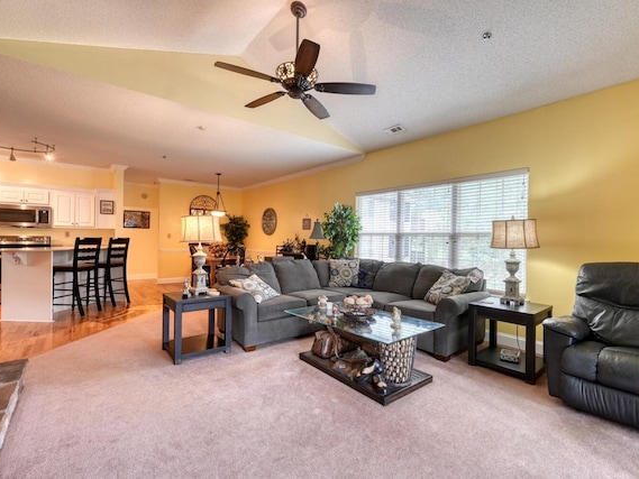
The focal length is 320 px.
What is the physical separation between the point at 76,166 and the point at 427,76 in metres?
6.94

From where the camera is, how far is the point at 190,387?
258cm

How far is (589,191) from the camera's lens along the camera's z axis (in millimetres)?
3155

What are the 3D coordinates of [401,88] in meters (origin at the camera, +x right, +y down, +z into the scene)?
(0.97, -1.79, 3.71)

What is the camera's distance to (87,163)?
6.41 meters

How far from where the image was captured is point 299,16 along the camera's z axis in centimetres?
295

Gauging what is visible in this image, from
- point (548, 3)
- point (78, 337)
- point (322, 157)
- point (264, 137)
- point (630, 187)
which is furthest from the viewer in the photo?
point (322, 157)

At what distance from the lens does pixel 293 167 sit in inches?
261

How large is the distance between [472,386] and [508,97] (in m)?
3.03

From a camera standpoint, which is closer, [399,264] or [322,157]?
[399,264]

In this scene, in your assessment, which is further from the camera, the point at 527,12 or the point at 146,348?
the point at 146,348

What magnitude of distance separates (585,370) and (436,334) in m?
1.25

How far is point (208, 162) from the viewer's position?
20.3 ft

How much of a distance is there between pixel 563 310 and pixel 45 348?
550 centimetres

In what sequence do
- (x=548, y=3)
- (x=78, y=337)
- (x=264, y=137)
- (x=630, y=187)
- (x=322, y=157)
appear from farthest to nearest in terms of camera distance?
(x=322, y=157) > (x=264, y=137) > (x=78, y=337) > (x=630, y=187) > (x=548, y=3)

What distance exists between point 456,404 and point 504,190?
8.67 feet

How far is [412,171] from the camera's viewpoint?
486cm

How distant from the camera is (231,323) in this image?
11.2 ft

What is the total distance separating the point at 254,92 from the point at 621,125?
3.95m

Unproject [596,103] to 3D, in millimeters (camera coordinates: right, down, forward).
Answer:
(2766, -1356, 3111)

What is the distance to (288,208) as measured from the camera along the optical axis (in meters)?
7.56

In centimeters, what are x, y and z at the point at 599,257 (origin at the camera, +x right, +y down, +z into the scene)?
(277, 18, 309)

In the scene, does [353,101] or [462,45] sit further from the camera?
[353,101]
